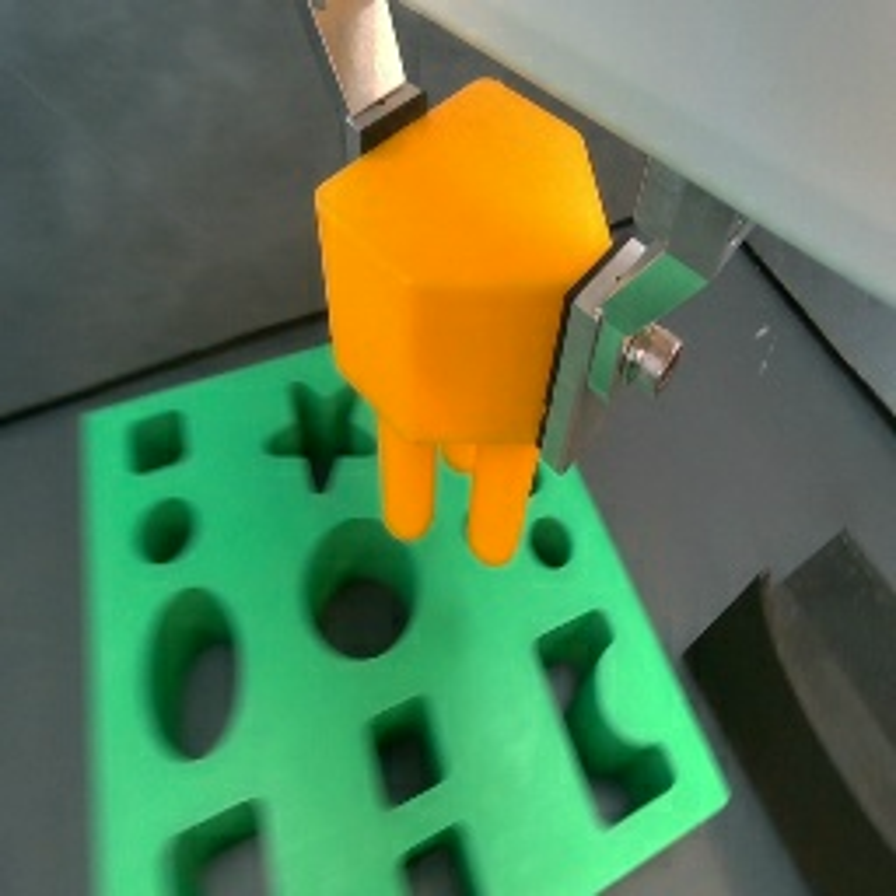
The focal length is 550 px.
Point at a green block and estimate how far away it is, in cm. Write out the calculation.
Position in the image: (547, 736)
Endpoints: (89, 623), (649, 623)
Apparent span = 649 − 89 = 560 px
Actual span ≈ 24.1 cm
Distance from the camera = focal length × actual span / apparent span = 550 × 24.1 / 560 = 23.7 cm
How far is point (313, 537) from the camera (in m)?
0.252
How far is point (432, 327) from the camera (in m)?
0.114
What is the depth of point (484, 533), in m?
0.176
